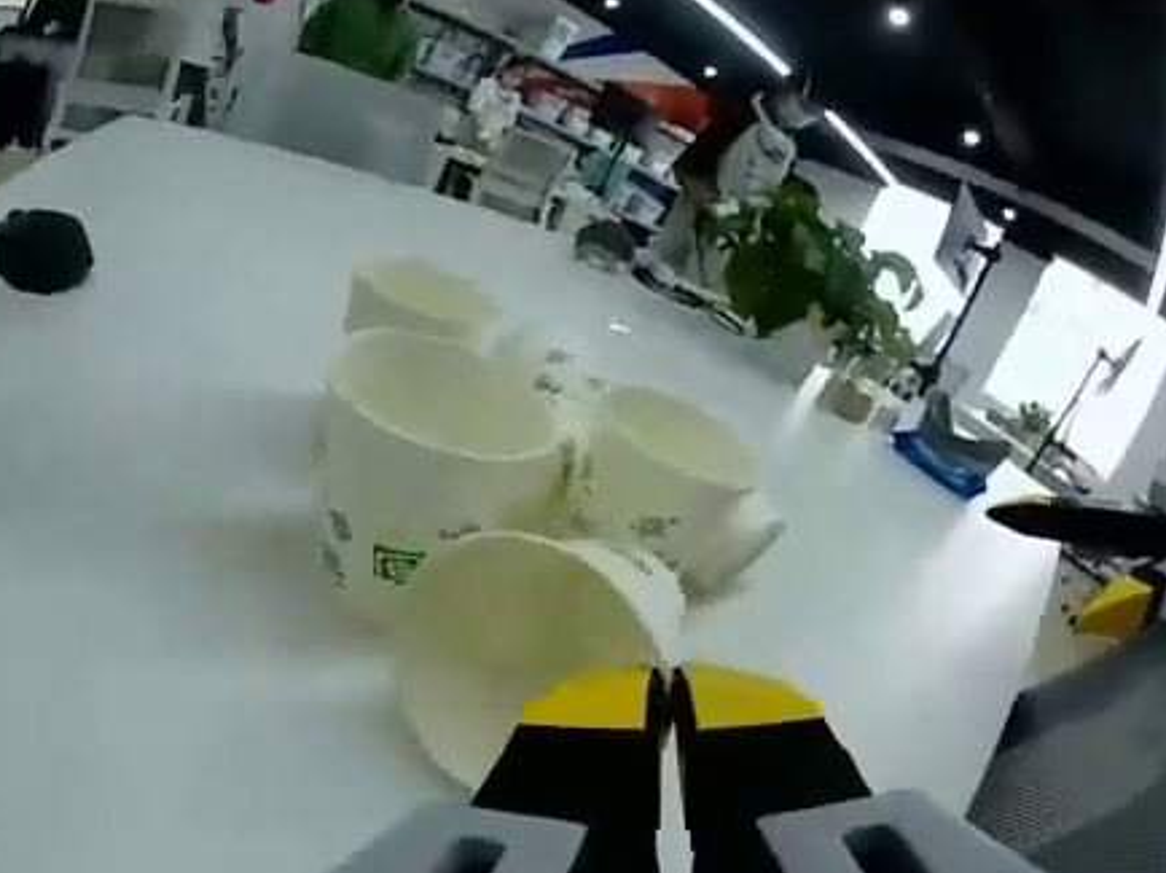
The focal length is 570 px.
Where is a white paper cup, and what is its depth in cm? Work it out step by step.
Pixel: (662, 479)
Edge pixels: (585, 447), (735, 506)
Size in pixels = √((735 − 585)² + (506 − 447)²) = 161 px
Physical size ≈ 5.7 cm
Distance = focal length × physical size ÷ size in pixels = 570 × 5.7 ÷ 161 = 20.2 cm
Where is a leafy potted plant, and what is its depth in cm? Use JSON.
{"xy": [799, 278], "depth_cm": 85.7}
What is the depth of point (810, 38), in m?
3.85
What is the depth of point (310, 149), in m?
0.88
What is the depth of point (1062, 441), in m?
2.71
